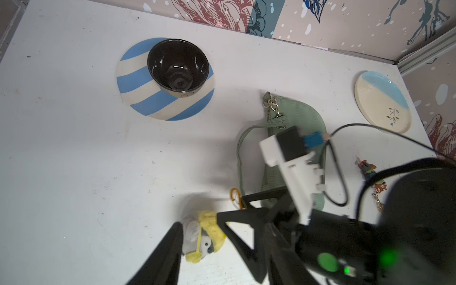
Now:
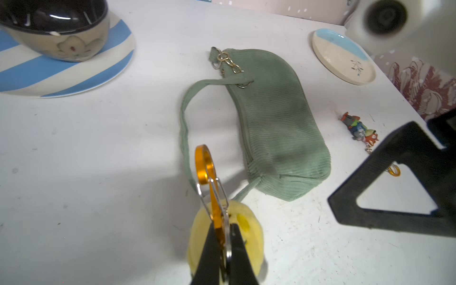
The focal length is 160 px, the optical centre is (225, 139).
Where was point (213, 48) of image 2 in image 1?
[267, 93]
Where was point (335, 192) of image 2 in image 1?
moved
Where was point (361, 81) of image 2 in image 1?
[393, 130]
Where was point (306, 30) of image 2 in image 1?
[353, 70]
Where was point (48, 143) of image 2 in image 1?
[167, 150]
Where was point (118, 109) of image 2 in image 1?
[202, 132]
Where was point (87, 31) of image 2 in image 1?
[198, 89]
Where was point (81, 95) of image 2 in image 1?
[182, 119]
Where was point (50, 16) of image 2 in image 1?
[173, 67]
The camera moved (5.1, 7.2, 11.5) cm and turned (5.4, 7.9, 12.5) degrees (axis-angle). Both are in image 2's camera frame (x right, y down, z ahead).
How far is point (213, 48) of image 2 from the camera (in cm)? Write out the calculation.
In image 1: (267, 93)
Lens distortion: small, but non-square pixels can throw off triangulation
Depth by eye ≈ 30.7 cm
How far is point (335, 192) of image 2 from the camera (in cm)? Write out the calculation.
In image 1: it moved, so can't triangulate
Depth by eye ≈ 9.8 cm
